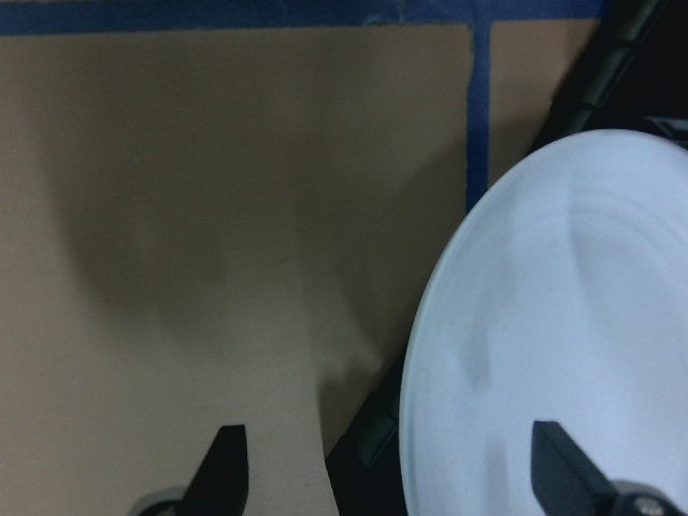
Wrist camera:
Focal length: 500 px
- the point at x=202, y=448 depth from viewpoint: 20 centimeters
- depth of the point at x=471, y=74: 19 centimeters
- the point at x=147, y=95 observed depth: 17 centimeters
- the point at x=517, y=453 distance from the point at x=92, y=96: 20 centimeters
